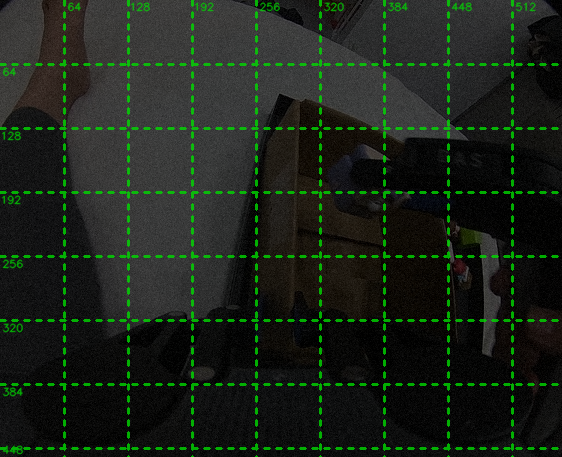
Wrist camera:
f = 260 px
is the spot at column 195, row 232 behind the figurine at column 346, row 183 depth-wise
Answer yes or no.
yes
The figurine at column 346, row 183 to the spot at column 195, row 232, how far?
About 15.2 cm apart.
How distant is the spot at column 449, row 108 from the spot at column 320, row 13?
Roughly 130.6 cm.
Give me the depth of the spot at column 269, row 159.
I'd estimate 23.1 cm.
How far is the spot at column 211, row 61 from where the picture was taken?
Roughly 33.8 cm from the viewpoint.
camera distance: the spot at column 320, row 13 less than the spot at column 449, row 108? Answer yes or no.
no
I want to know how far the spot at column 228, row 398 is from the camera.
I'd estimate 5.1 cm.
